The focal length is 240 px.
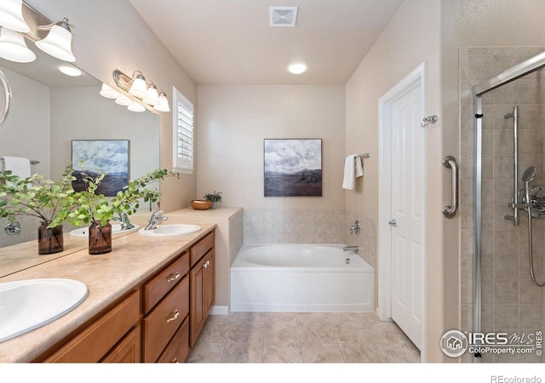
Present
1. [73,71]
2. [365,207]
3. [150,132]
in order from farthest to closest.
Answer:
[365,207] → [150,132] → [73,71]

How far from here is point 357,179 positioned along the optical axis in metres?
2.78

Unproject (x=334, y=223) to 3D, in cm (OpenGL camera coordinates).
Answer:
(84, -43, -320)

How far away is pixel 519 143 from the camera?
140 cm

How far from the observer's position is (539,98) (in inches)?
54.7

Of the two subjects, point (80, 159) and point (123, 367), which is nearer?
point (123, 367)

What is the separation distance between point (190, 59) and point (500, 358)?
3.54 meters

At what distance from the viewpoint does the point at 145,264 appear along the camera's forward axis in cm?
110

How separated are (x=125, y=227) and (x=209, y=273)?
2.54 feet

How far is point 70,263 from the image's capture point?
1.08 m

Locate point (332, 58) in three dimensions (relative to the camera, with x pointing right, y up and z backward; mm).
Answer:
(645, 1431, -2533)

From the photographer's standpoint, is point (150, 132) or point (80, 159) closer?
point (80, 159)

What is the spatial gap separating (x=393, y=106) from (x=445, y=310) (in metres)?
1.64

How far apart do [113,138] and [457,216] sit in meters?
2.23

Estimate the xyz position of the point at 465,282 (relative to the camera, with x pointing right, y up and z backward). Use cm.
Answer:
(114, -54, -140)

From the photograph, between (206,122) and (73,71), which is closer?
(73,71)

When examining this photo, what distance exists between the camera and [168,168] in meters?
2.42

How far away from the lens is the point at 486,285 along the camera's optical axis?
1396 millimetres

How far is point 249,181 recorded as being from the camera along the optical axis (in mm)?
3225

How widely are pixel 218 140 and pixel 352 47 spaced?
193 cm

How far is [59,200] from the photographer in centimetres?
116

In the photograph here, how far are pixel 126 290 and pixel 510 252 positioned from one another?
2.04 metres

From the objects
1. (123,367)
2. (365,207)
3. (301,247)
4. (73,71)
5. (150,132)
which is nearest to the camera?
(123,367)
